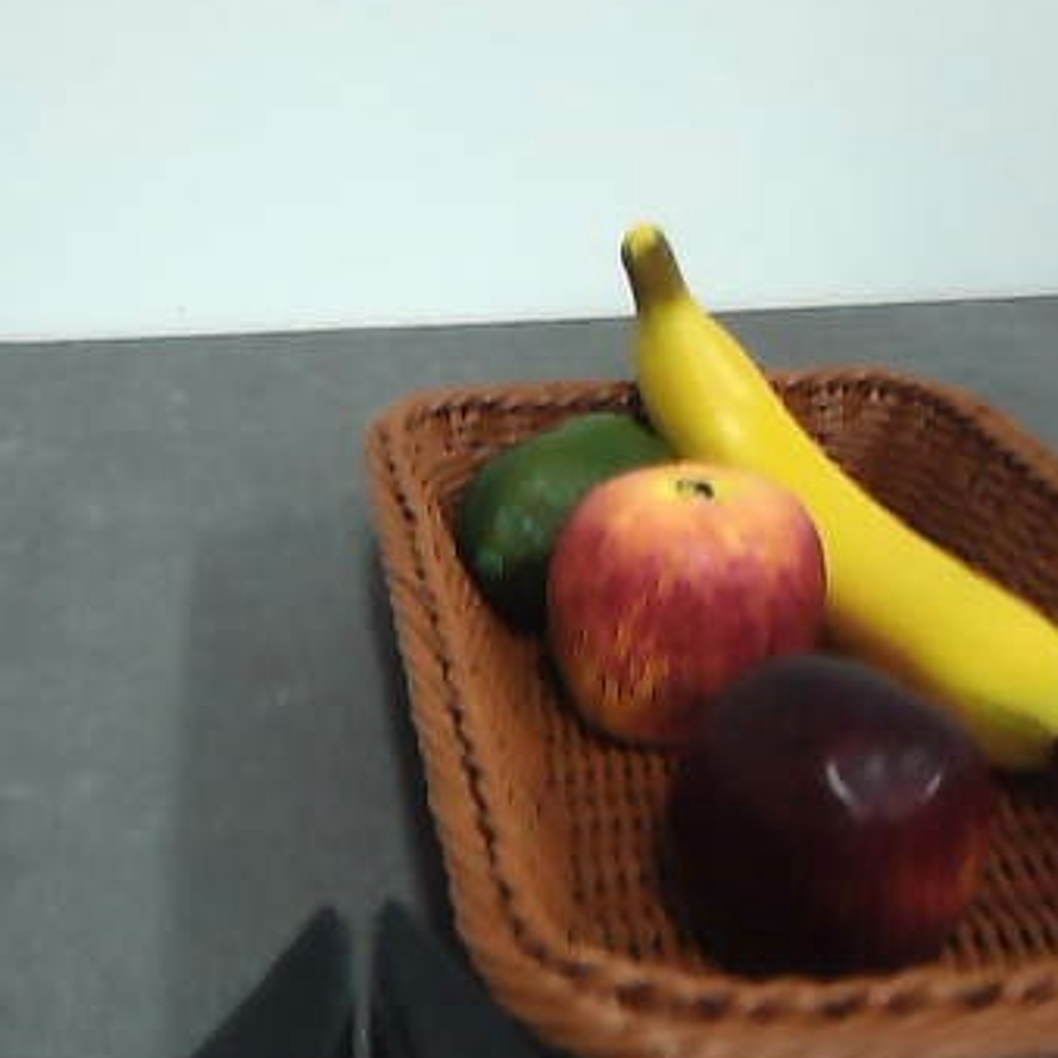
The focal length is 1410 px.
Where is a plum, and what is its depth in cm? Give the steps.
Pixel: (831, 809)
Edge pixels: (676, 774), (972, 880)
Size in the image = √((972 - 676)² + (880 - 774)²) = 314 px
Real size ≈ 6.0 cm
Distance from the camera = focal length × real size / size in the image = 1410 × 6.0 / 314 = 26.9 cm
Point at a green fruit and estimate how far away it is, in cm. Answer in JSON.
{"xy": [544, 497], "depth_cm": 40.0}
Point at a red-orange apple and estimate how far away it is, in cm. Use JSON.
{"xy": [685, 591], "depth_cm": 33.4}
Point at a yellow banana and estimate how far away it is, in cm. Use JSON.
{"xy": [859, 547], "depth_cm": 38.1}
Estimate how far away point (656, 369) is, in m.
0.435
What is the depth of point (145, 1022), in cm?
30.2
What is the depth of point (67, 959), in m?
0.320
